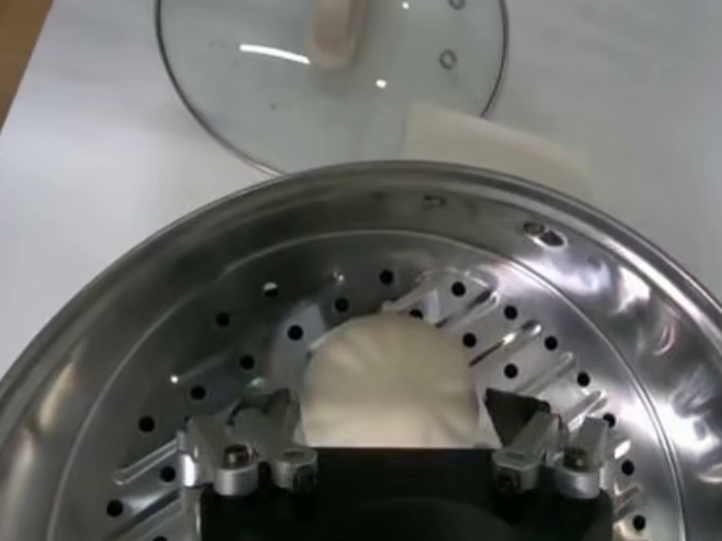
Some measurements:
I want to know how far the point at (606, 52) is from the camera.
~44 cm

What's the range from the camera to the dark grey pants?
I can't find the dark grey pants in this picture.

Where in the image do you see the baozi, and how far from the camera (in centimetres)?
(387, 387), 22 cm

